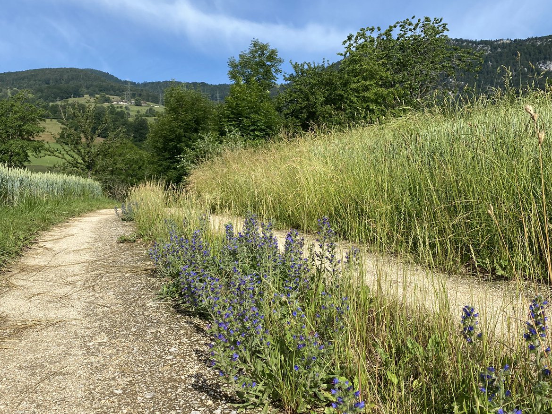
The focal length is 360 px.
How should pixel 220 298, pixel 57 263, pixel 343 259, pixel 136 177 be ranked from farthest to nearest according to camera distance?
pixel 136 177
pixel 57 263
pixel 343 259
pixel 220 298

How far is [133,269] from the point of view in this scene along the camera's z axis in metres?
4.03

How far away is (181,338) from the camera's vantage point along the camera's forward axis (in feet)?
8.07

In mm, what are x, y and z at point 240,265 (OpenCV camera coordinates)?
(-297, 486, 2978)

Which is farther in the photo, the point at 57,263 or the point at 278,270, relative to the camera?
the point at 57,263

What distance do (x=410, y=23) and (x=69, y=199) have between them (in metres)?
31.3

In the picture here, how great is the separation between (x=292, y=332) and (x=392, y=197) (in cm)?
282

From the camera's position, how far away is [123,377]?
1999mm

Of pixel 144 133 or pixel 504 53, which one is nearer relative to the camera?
pixel 504 53

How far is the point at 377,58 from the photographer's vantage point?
29010mm

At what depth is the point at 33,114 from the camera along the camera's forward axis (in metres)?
29.5

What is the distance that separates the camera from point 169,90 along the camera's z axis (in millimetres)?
27453

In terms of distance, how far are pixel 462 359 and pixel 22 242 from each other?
17.5ft

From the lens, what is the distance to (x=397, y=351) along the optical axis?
1.97 meters

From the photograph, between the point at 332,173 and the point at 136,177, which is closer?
the point at 332,173

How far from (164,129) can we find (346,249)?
25.2 m

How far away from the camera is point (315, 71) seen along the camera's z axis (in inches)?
1163

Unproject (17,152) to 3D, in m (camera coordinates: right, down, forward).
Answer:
(-19.93, -4.21, 27.55)

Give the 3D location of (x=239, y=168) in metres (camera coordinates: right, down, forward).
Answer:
(-0.82, -0.87, 8.03)

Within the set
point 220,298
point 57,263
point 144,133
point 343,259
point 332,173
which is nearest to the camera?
point 220,298

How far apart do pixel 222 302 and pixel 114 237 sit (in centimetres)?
453

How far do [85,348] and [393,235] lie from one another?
304 cm

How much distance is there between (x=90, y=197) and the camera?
639 inches
